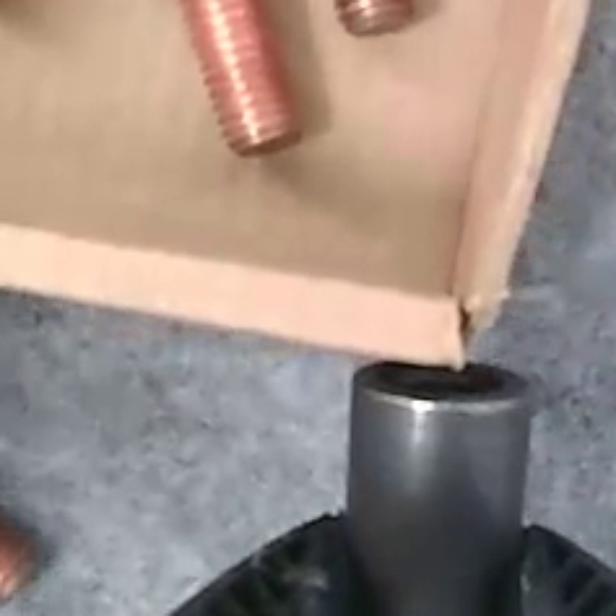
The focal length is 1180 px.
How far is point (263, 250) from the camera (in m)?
0.150
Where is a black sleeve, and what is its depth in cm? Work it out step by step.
Location: (435, 500)
Endpoints: (353, 541), (519, 551)
Size in pixels = √((519 - 353)² + (551 - 541)²) = 166 px
True size ≈ 1.7 cm
Depth = focal length × true size / size in pixels = 1180 × 1.7 / 166 = 12.1 cm
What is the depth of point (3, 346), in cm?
15.3
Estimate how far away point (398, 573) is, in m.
0.118
